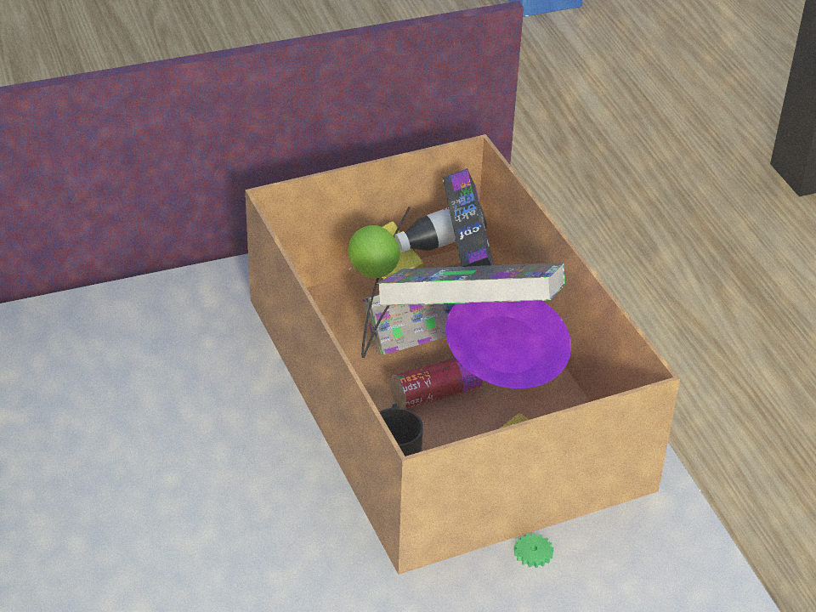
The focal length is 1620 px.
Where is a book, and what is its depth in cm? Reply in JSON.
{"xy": [473, 284], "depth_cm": 219.1}
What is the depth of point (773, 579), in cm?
296.3
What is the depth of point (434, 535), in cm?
213.6
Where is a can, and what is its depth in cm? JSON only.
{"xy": [432, 383], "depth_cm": 236.8}
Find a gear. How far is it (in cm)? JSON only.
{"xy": [530, 555], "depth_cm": 217.8}
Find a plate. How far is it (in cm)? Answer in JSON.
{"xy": [509, 342], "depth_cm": 230.7}
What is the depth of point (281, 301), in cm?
238.3
